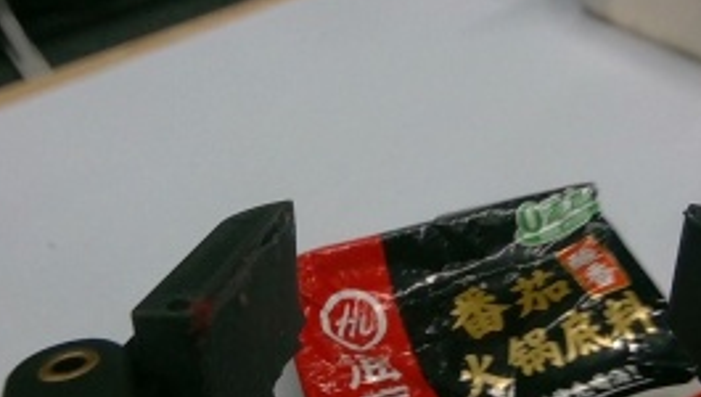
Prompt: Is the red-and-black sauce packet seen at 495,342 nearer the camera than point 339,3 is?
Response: yes

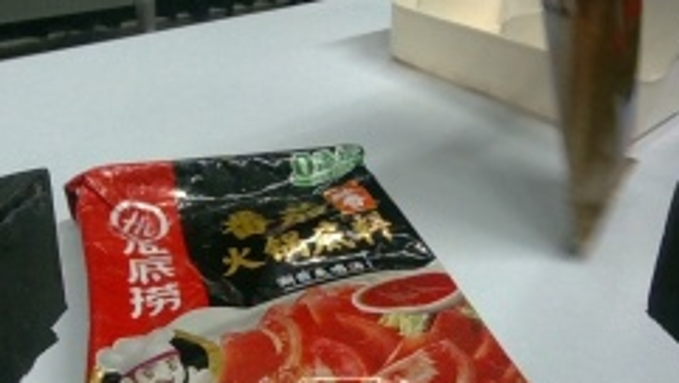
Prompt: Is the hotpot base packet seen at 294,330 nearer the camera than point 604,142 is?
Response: yes

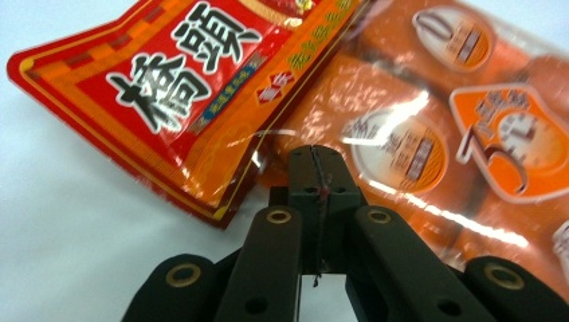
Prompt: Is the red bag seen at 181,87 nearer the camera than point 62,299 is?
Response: no

